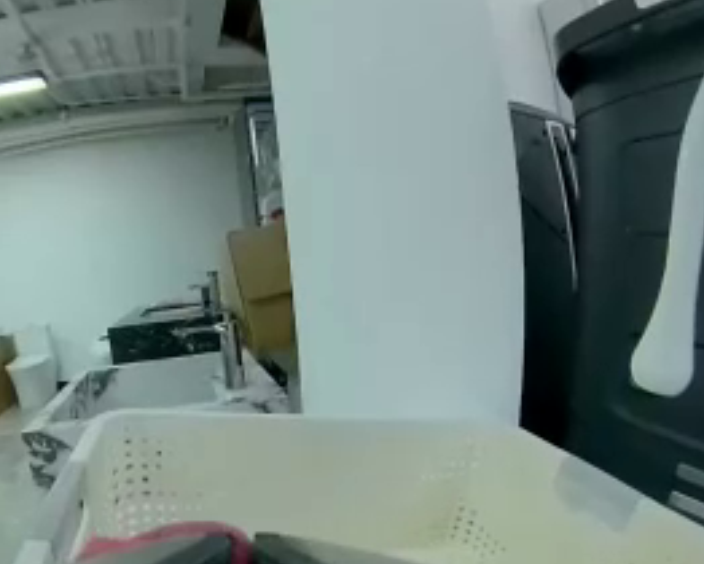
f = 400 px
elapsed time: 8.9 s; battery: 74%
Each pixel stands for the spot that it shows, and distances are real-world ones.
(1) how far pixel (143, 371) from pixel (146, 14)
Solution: 2.554 metres.
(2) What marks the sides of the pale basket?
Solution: Its sides have groups of small holes.
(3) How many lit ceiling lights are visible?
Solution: There is one lit ceiling light.
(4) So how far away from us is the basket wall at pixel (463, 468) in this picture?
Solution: 0.367 metres.
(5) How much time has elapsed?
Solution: 8.9 s
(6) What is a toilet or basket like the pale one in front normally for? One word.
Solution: Storage
